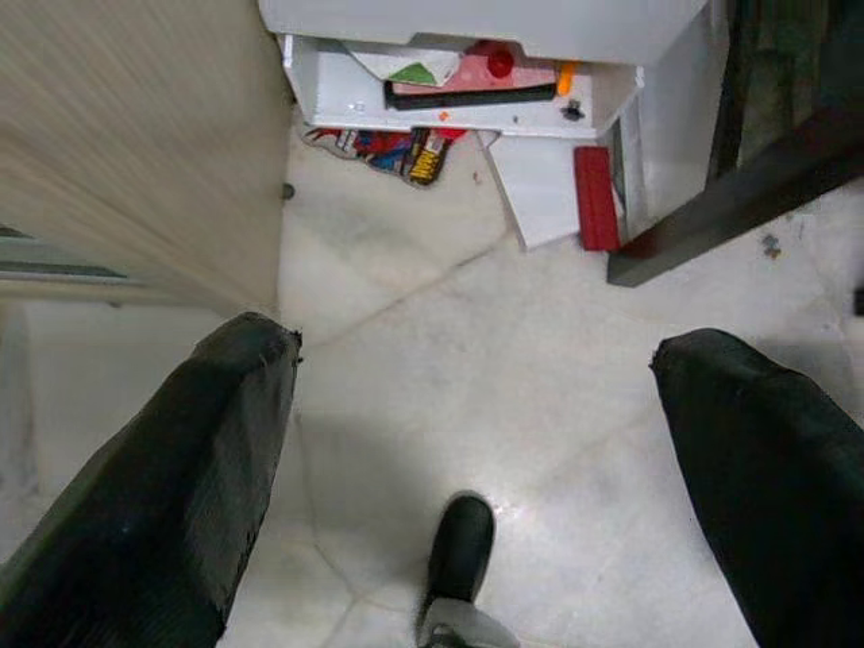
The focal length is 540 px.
Operator: Between the white sheet seen at (539, 188) and the bottom drawer seen at (405, 119), how far is it? Measure in cm.
Robot: about 18.8 centimetres
Operator: the white sheet seen at (539, 188) how wide
Measure in cm.
Robot: about 9.5 centimetres
Operator: What depth does the camera see the colourful wrapper seen at (398, 150) at? Measure in cm.
Robot: about 69.6 centimetres
Operator: From where this photo was taken, how far away is the white sheet seen at (539, 188)? Measure in cm.
Robot: about 69.3 centimetres
Operator: Camera distance of the bottom drawer seen at (405, 119)? Measure in cm.
Robot: about 65.9 centimetres
